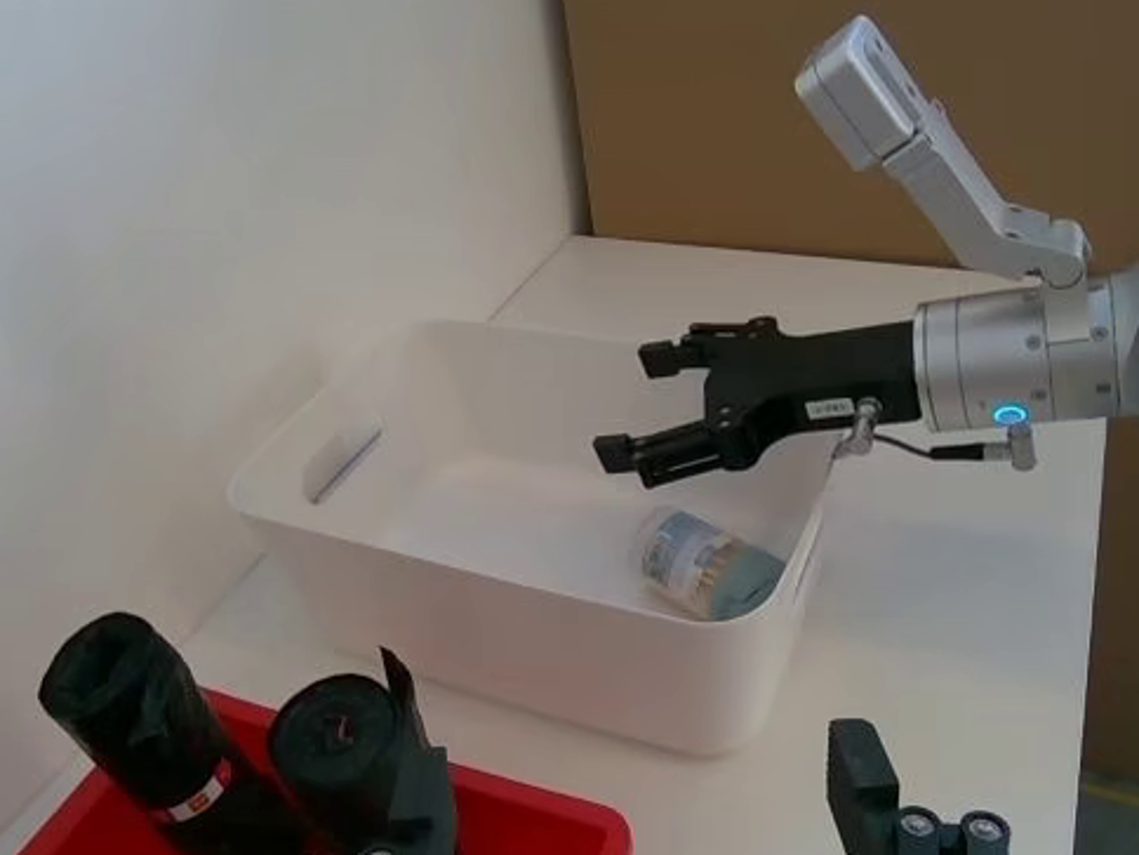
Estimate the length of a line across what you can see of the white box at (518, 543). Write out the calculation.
Real size ≈ 21.7 cm
Endpoints: (474, 692), (581, 338)
Size in pixels = √((581 - 474)² + (692 - 338)²) = 370 px
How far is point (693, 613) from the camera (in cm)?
51.5
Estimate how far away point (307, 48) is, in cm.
58.9
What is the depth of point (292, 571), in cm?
49.5
